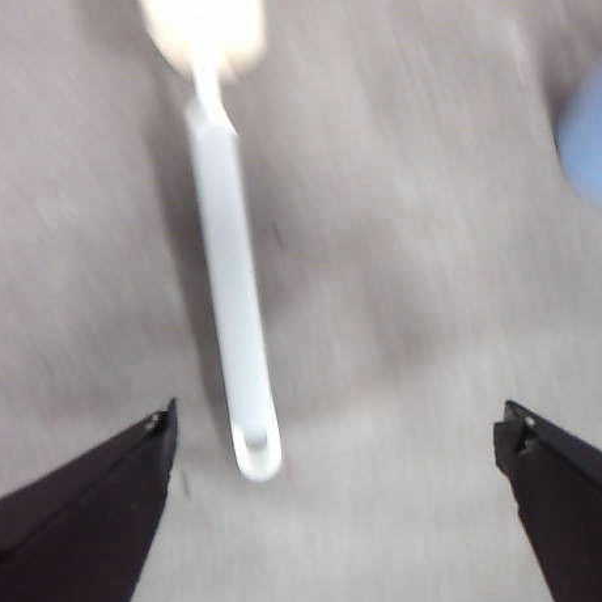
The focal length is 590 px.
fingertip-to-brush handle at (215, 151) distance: 17.4 cm
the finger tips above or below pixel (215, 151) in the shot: below
